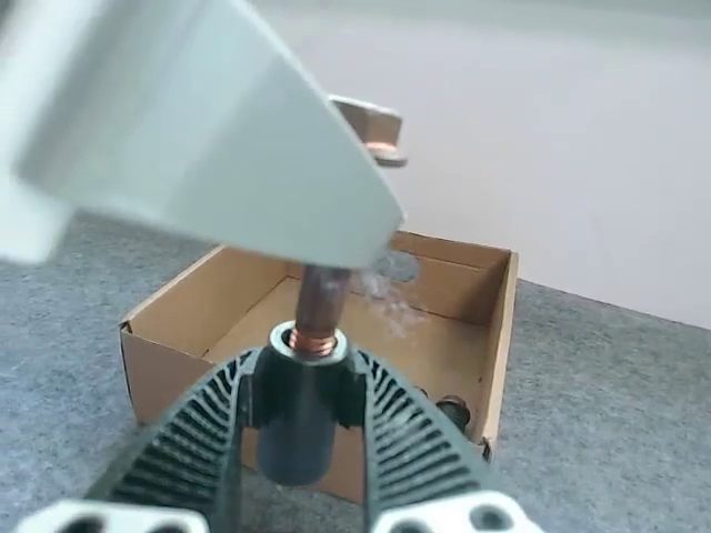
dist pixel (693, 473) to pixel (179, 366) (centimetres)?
28.0 centimetres.
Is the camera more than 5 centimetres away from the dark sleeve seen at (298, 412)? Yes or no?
Yes.
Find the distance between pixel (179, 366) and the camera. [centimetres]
23.8 centimetres.
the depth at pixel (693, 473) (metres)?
0.276 metres.
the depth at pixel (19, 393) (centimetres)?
30.0 centimetres.
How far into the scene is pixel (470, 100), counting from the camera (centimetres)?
40.9 centimetres.
